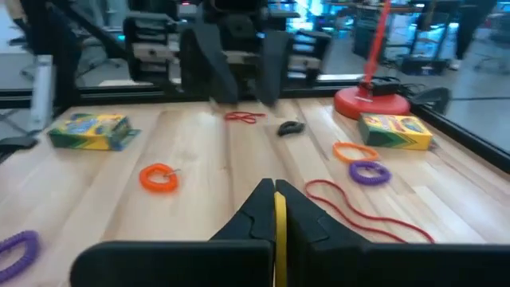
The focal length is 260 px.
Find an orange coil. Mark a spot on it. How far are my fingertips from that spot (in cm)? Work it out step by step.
Where the fingertips would meet: at (278, 188), depth ≈ 10.9 cm
Orange coil: at (372, 156), depth ≈ 39.8 cm
Forward = object depth − fingertip depth = 39.8 − 10.9 = 28.9 cm
Right of the fingertips ≈ 17.4 cm
Down from the fingertips ≈ 0.0 cm
Total distance = √(forward² + right² + down²) = √(28.9² + 17.4² + 0.0²) = 33.7 cm
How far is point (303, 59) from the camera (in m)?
0.248
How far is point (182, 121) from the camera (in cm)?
49.6
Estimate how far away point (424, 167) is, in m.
0.374
